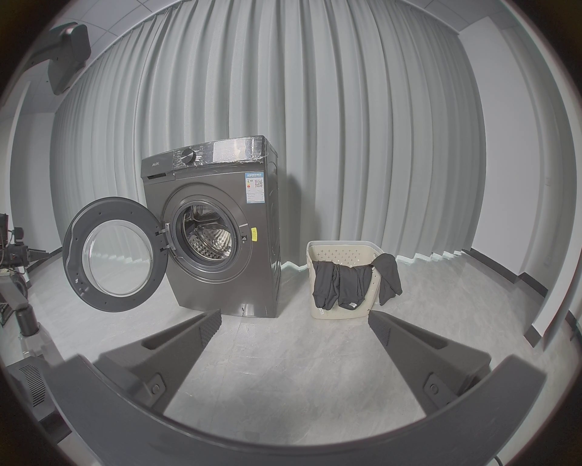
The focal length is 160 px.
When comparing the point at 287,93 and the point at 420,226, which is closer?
the point at 287,93

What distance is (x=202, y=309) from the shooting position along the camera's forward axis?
76.2cm

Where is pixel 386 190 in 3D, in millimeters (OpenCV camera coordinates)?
(709, -318, 1052)

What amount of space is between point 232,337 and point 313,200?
3.272ft

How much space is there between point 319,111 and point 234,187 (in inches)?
35.16

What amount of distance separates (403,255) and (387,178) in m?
0.74

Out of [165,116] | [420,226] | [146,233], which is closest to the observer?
[146,233]

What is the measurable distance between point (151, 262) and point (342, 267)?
837 millimetres

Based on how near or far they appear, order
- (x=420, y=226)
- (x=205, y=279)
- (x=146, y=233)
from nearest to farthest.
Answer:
(x=146, y=233) → (x=205, y=279) → (x=420, y=226)

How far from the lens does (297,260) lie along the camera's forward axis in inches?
48.70

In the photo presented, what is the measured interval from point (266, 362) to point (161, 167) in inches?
36.09

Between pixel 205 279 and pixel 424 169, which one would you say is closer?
pixel 205 279

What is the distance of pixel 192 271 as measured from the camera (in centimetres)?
67.0

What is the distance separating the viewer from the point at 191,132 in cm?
89.5

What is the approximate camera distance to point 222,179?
533mm

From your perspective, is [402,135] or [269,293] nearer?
[269,293]

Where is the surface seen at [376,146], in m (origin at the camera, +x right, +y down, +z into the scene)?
(0.628, -0.636, 0.980)

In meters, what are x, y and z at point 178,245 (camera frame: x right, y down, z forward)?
(-0.522, 0.060, 0.635)

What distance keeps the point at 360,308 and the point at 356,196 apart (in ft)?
2.45

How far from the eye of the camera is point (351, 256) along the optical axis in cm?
88.0

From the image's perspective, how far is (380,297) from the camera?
2.108 feet

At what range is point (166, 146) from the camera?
920 mm

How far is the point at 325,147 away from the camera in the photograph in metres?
1.00
